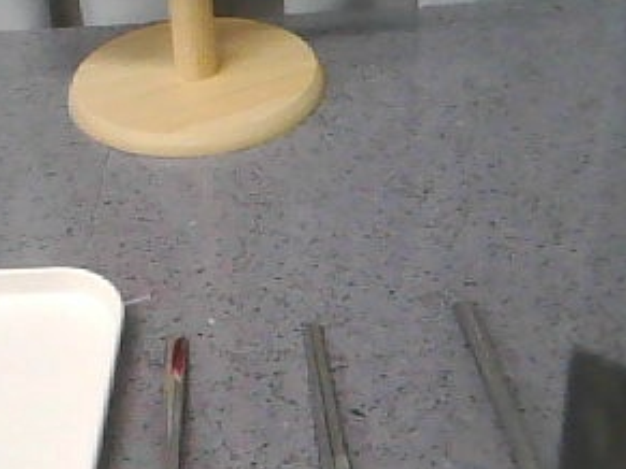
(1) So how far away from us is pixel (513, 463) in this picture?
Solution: approx. 390 mm
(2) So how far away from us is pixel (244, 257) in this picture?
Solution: approx. 486 mm
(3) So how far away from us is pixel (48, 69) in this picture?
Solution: approx. 637 mm
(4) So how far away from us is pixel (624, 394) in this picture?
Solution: approx. 111 mm
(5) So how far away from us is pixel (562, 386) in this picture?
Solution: approx. 418 mm
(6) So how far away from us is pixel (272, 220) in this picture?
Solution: approx. 508 mm
